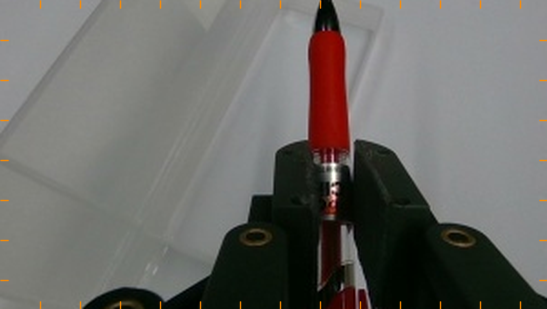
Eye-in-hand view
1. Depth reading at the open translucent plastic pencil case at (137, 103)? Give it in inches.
It's roughly 7.6 inches from the lens.
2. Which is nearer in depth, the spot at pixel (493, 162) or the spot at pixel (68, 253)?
That would be the spot at pixel (68, 253).
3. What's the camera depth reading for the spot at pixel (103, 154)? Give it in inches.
7.1 inches.
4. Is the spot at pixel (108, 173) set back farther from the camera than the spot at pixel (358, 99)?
Nope.
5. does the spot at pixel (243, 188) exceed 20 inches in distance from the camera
Nope.
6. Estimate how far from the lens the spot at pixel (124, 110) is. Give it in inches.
It's about 7.3 inches away.
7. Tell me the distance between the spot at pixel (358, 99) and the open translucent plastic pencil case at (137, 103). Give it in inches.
Estimated: 4.8 inches.
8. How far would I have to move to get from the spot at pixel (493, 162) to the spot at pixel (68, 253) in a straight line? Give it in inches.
approx 8.4 inches
